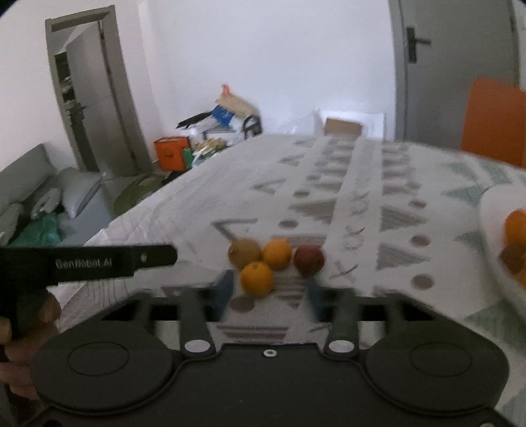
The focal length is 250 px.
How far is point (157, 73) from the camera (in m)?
1.950
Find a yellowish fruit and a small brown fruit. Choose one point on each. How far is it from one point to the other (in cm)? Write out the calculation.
Yellowish fruit: pixel (256, 278), depth: about 16.7 cm
Small brown fruit: pixel (245, 251), depth: about 18.9 cm
Difference across the image: about 1.8 cm
Depth difference = 18.9 - 16.7 = 2.2 cm
Straight-line distance = sqrt(difference across the image^2 + depth difference^2) = sqrt(1.8^2 + 2.2^2) = 2.8 cm
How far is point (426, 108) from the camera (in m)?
1.183
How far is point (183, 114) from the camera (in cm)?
212.0
